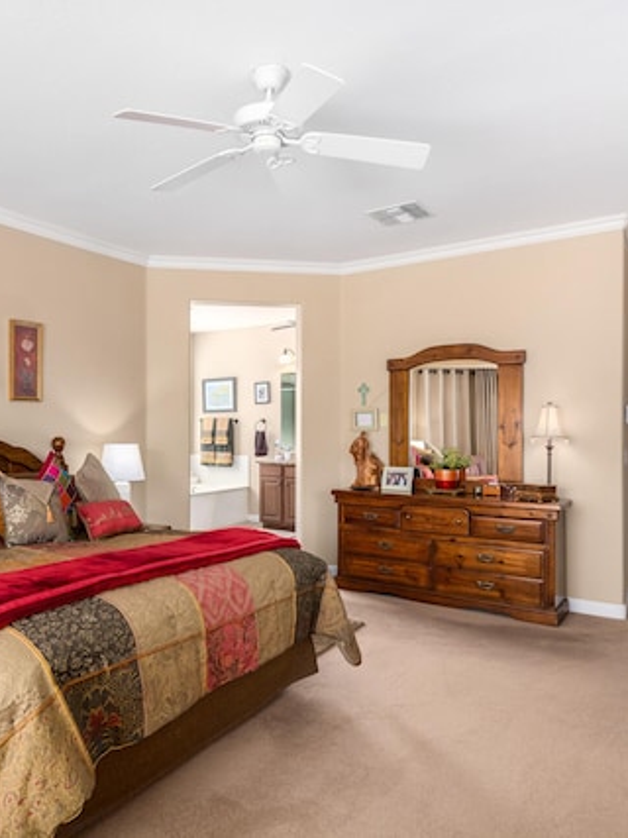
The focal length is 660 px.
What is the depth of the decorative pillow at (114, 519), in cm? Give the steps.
Opposite edges: (81, 522), (137, 513)
Actual span ≈ 31.9 cm
Span in pixels = √((137 - 81)² + (522 - 513)²) = 57 px
Depth = focal length · actual span / span in pixels = 660 · 31.9 / 57 = 369.4 cm
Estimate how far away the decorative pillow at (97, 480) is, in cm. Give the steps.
Opposite edges: (92, 453), (92, 502)
Actual span ≈ 29.1 cm
Span in pixels = 502 - 453 = 49 px
Depth = focal length · actual span / span in pixels = 660 · 29.1 / 49 = 392.0 cm
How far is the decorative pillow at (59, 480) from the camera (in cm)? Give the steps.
Opposite edges: (48, 453), (72, 509)
Actual span ≈ 35.4 cm
Span in pixels = √((72 - 48)² + (509 - 453)²) = 61 px
Depth = focal length · actual span / span in pixels = 660 · 35.4 / 61 = 383.0 cm
